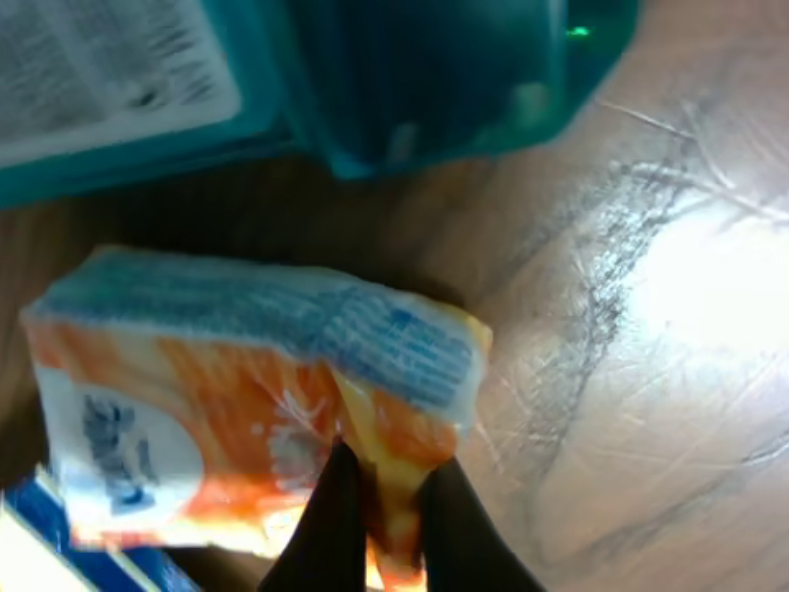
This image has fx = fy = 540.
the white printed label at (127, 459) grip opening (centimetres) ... 2.6
